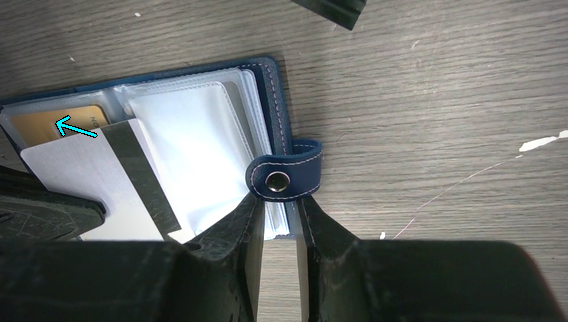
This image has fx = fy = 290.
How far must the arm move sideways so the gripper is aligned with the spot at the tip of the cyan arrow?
Something like 113 millimeters left.
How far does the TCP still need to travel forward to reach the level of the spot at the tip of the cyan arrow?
The spot at the tip of the cyan arrow: 25 millimeters.
